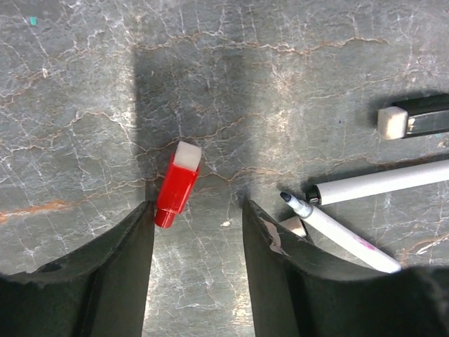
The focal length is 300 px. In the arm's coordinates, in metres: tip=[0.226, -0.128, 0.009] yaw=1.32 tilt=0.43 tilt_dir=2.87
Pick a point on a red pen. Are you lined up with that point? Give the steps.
Red pen: pixel (183, 165)
Spot straight below the gripper: (197, 206)
Gap right in the picture ≈ -0.006 m
Gap up in the picture ≈ 0.025 m
Picture right, in the arm's axes = (cos(yaw), sin(yaw)) = (cos(1.32), sin(1.32)) = (0.248, 0.969)
Picture up, in the arm's axes = (-sin(yaw), cos(yaw)) = (-0.969, 0.248)
Move = gap right × picture right + gap up × picture up = -0.006 × (0.248, 0.969) + 0.025 × (-0.969, 0.248) = (-0.026, 0.000) m
New position = tip + move = (0.226, -0.128) + (-0.026, 0.000) = (0.200, -0.128) m
Distance to move = √((-0.026)² + 0.000²) = 0.026 m
Lined up (within 0.02 m)? 0.026 ≥ 0.02, so no
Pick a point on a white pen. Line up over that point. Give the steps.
White pen: pixel (313, 217)
Spot straight below the gripper: (197, 206)
Gap right in the picture ≈ 0.055 m
Gap up in the picture ≈ -0.002 m
Picture right, in the arm's axes = (cos(yaw), sin(yaw)) = (cos(1.32), sin(1.32)) = (0.248, 0.969)
Picture up, in the arm's axes = (-sin(yaw), cos(yaw)) = (-0.969, 0.248)
Move = gap right × picture right + gap up × picture up = 0.055 × (0.248, 0.969) + (-0.002) × (-0.969, 0.248) = (0.016, 0.053) m
New position = tip + move = (0.226, -0.128) + (0.016, 0.053) = (0.242, -0.075) m
Distance to move = √(0.016² + 0.053²) = 0.055 m
Lined up before moving (within 0.02 m)? 0.055 ≥ 0.02, so no
